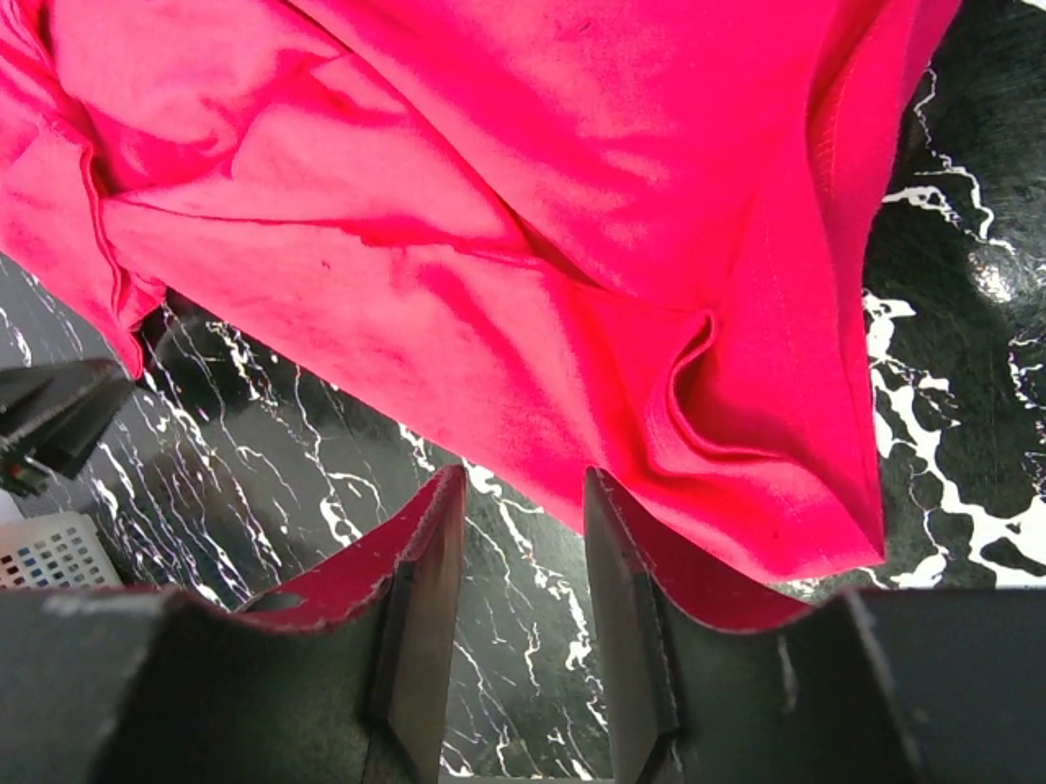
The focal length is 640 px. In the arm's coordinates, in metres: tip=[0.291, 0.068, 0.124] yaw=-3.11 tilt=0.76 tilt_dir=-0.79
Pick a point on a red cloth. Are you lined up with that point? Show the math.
Red cloth: pixel (561, 229)
Going straight down, the gripper lands at: (663, 382)
Gap right in the picture ≈ -0.043 m
Gap up in the picture ≈ 0.048 m
Picture right, in the arm's axes = (cos(yaw), sin(yaw)) = (cos(-3.11), sin(-3.11)) = (-1.000, -0.032)
Picture up, in the arm's axes = (-sin(yaw), cos(yaw)) = (0.032, -1.000)
Move = gap right · picture right + gap up · picture up = -0.043 · (-1.000, -0.032) + 0.048 · (0.032, -1.000) = (0.045, -0.047) m
New position = tip + move = (0.291, 0.068) + (0.045, -0.047) = (0.336, 0.021) m
Length of the move = √(0.045² + (-0.047)²) = 0.065 m
Lined up (within 0.02 m)? 0.065 ≥ 0.02, so no
